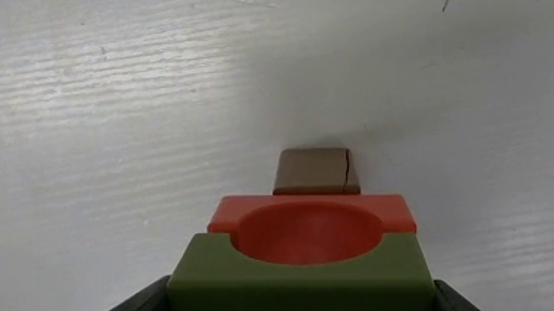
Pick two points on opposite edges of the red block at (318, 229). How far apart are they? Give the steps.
Physical span: about 5.7 cm
Endpoints: (210, 232), (415, 228)
Span in pixels = sqrt((415 - 210)^2 + (232 - 228)^2) = 205 px
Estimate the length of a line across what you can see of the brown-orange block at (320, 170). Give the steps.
Physical span: about 2.8 cm
Endpoints: (277, 170), (353, 170)
Span in pixels = 353 - 277 = 76 px
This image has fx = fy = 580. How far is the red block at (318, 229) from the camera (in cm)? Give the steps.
Depth = focal length * physical span / span in pixels = 580 * 5.7 / 205 = 16.1 cm
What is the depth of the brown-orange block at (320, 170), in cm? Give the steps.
Depth = focal length * physical span / span in pixels = 580 * 2.8 / 76 = 21.4 cm
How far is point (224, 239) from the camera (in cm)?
15.1
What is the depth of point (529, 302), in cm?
27.1
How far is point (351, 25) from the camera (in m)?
0.229
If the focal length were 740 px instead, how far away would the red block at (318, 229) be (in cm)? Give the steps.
Depth = focal length * physical span / span in pixels = 740 * 5.7 / 205 = 20.6 cm
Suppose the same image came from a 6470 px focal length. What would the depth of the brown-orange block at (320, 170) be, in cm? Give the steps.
Depth = focal length * physical span / span in pixels = 6470 * 2.8 / 76 = 238.4 cm
